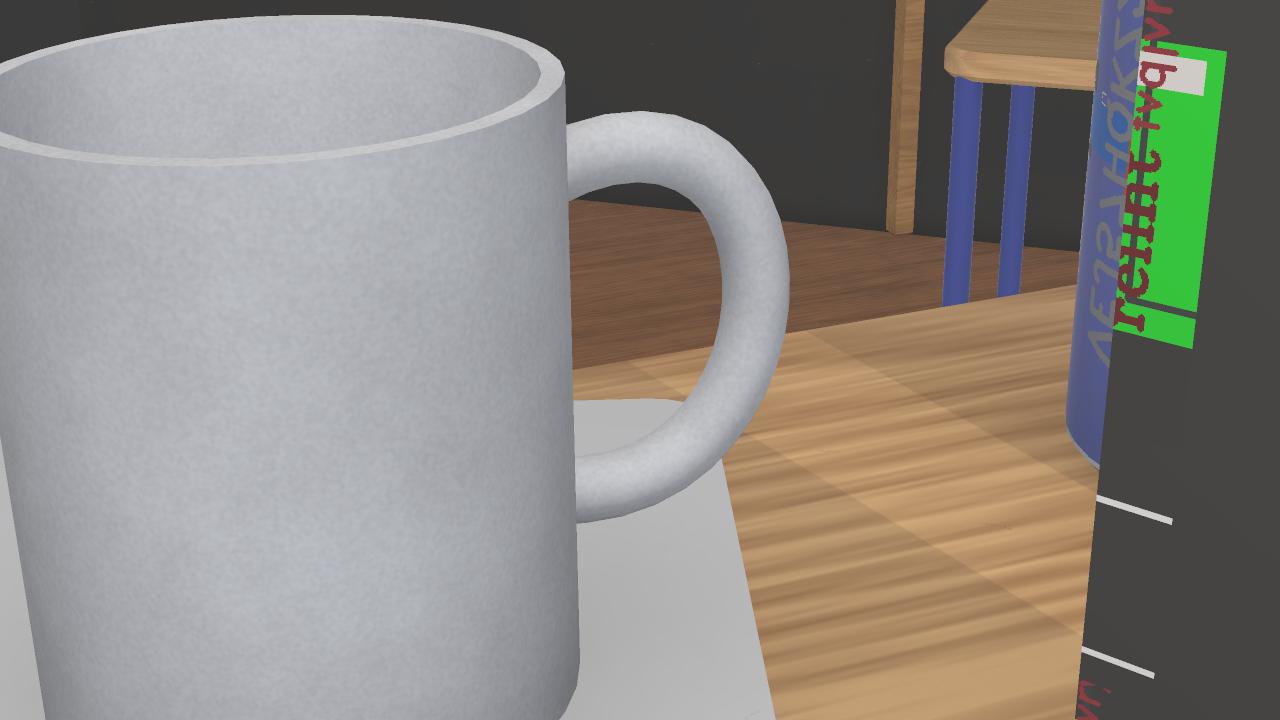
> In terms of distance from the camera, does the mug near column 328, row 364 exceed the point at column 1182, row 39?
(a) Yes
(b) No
a
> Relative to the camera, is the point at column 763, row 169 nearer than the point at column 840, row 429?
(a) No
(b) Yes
a
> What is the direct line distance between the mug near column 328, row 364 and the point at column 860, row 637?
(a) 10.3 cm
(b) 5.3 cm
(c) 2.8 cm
a
